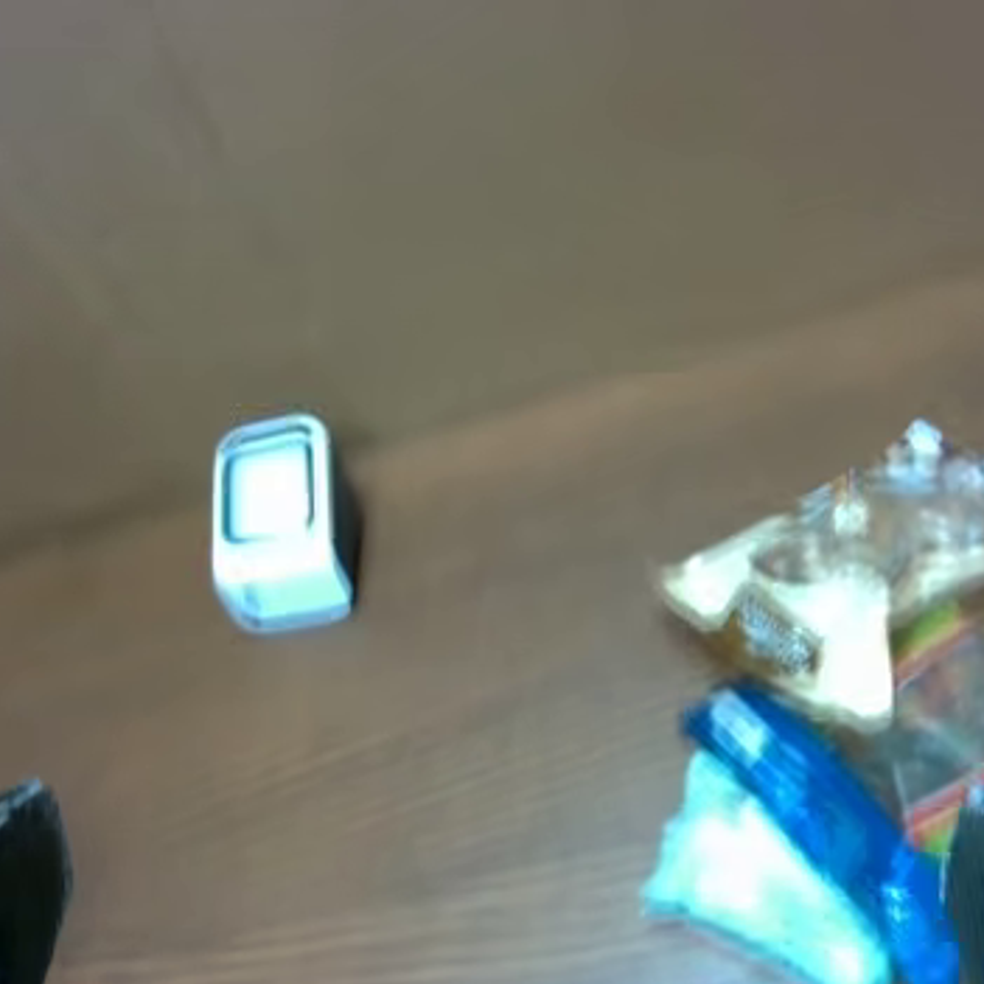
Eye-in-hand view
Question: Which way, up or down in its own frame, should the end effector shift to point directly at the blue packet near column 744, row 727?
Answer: down

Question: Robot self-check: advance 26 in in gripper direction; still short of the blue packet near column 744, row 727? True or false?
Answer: false

